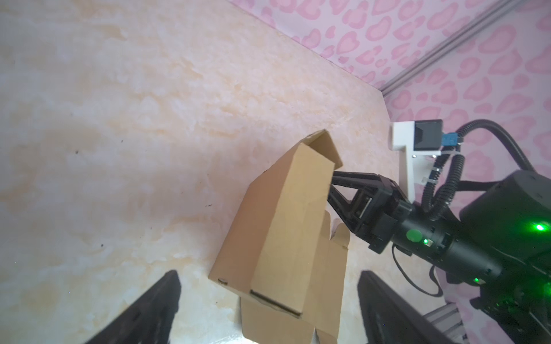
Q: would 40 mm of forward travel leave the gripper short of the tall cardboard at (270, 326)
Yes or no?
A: Yes.
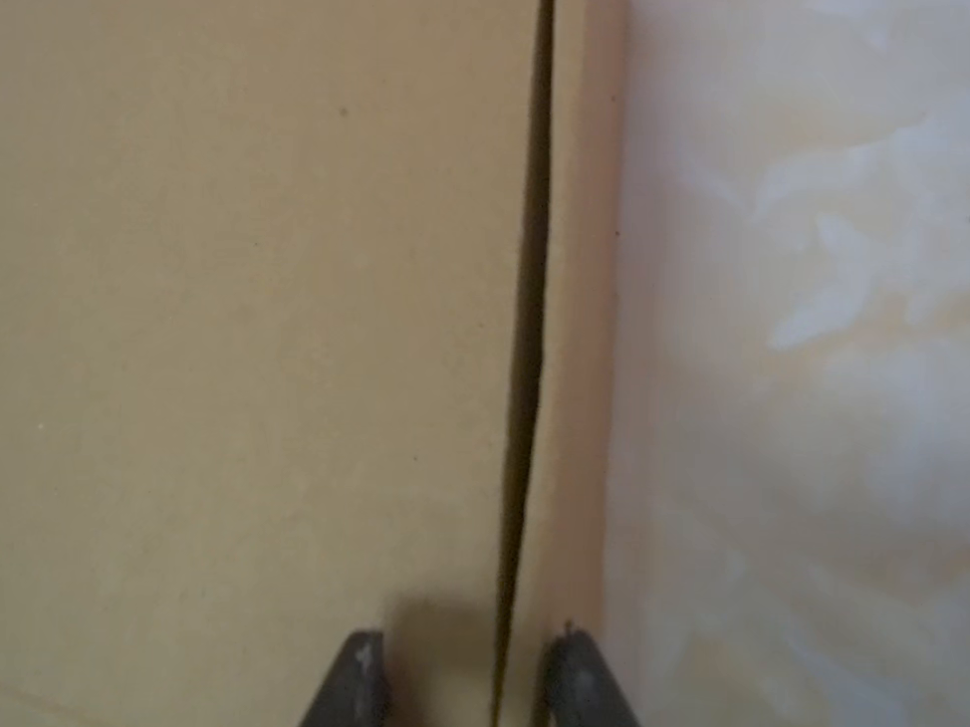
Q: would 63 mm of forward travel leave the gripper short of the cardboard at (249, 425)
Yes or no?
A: No.
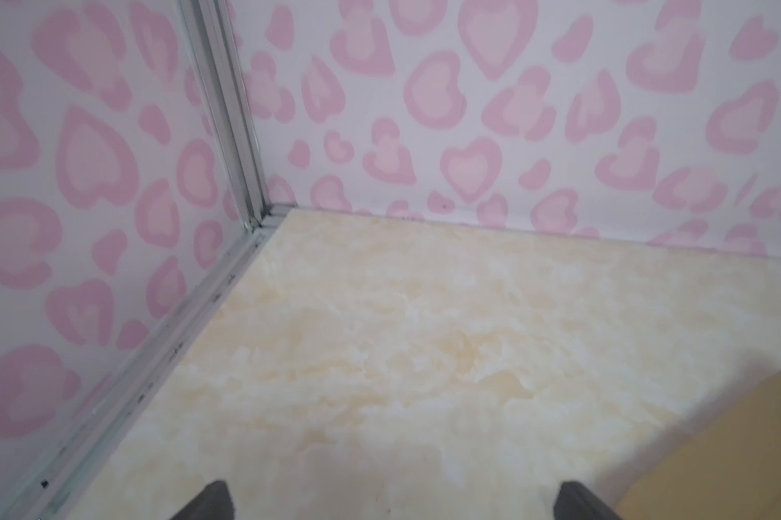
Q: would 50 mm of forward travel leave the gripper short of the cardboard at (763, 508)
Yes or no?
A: Yes.
